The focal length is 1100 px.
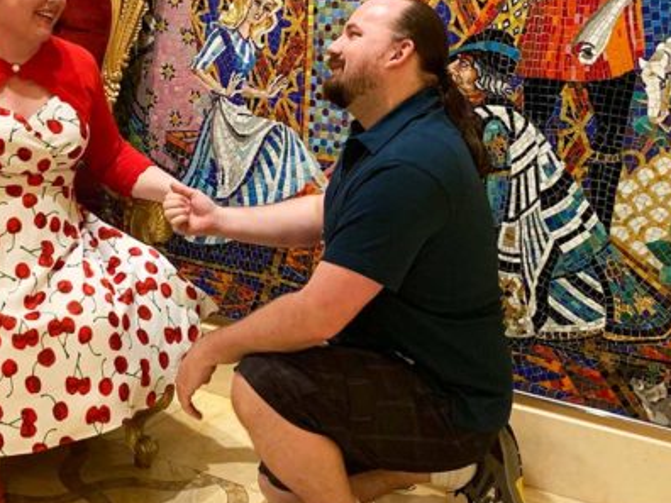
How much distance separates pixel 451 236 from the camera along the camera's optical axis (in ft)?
7.05

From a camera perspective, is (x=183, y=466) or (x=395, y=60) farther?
(x=183, y=466)

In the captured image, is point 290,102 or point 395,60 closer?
point 395,60

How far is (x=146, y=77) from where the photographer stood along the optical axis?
10.1 feet

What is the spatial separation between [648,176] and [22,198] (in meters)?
1.38

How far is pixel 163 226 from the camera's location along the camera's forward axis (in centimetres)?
272

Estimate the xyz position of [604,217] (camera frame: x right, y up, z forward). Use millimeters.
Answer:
(603, 77, 2516)

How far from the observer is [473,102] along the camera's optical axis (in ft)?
8.50

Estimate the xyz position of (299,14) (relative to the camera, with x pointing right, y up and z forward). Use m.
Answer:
(-0.09, 0.60, 2.78)

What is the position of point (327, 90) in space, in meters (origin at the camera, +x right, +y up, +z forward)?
(-0.02, 0.33, 2.22)

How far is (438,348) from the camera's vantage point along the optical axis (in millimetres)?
2217

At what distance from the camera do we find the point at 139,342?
8.18 ft

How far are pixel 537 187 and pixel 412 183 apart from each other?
0.60 meters

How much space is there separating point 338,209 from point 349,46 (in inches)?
12.8

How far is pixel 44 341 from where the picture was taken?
2.33 m

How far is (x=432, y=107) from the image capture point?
218 cm

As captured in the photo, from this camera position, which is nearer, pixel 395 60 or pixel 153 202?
pixel 395 60

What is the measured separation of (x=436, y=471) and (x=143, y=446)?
765mm

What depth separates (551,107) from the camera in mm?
2506

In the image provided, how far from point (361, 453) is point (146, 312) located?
24.8 inches

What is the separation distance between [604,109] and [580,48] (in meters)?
0.14
